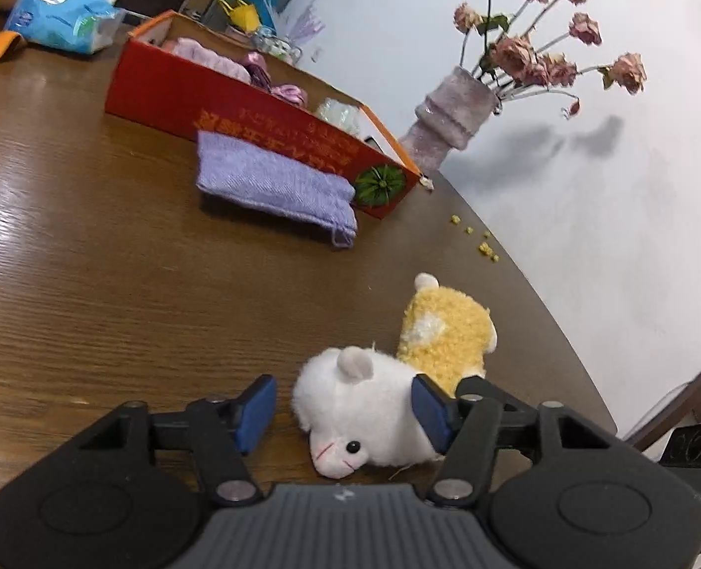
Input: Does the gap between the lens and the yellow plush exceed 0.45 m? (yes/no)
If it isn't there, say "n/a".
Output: No
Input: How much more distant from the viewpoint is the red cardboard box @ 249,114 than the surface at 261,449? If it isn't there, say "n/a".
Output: 0.132 m, approximately.
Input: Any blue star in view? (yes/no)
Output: No
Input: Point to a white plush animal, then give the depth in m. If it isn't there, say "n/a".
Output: 368,412, 0.151 m
